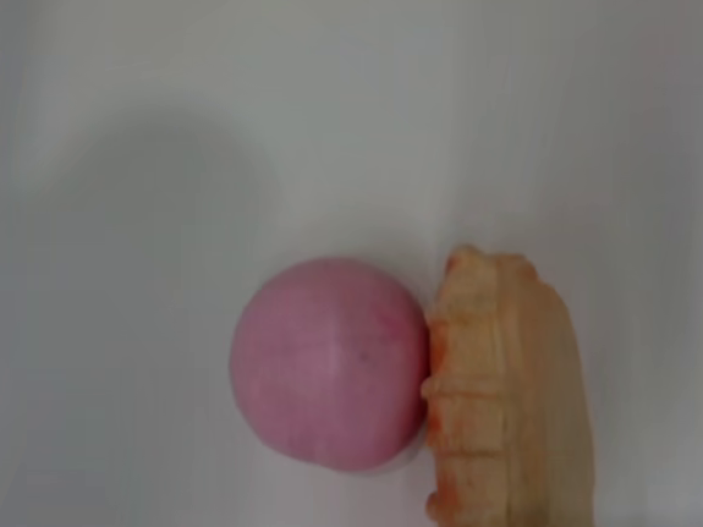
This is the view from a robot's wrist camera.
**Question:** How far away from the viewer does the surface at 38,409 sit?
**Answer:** 23.7 centimetres.

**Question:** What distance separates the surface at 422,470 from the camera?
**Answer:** 24.6 centimetres.

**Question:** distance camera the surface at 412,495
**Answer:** 24.4 centimetres.

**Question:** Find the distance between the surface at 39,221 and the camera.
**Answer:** 24.8 centimetres.

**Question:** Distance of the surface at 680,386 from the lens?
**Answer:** 26.1 centimetres.

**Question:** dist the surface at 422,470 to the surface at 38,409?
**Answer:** 12.6 centimetres.

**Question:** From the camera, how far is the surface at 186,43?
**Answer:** 26.5 centimetres.

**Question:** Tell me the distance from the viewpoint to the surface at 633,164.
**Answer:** 27.4 centimetres.

